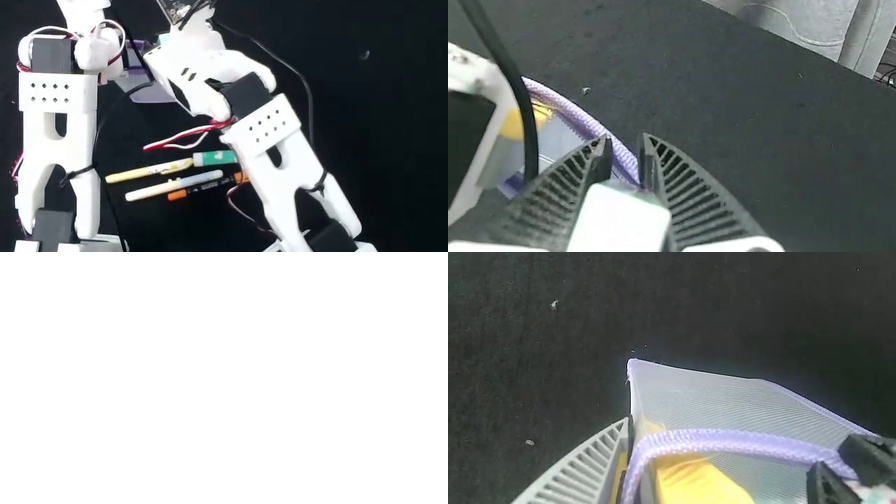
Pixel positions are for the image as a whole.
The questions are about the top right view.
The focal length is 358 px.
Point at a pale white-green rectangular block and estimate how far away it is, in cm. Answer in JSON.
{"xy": [613, 226], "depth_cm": 8.3}
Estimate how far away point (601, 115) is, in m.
0.35
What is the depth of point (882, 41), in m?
0.58
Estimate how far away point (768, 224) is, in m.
0.30
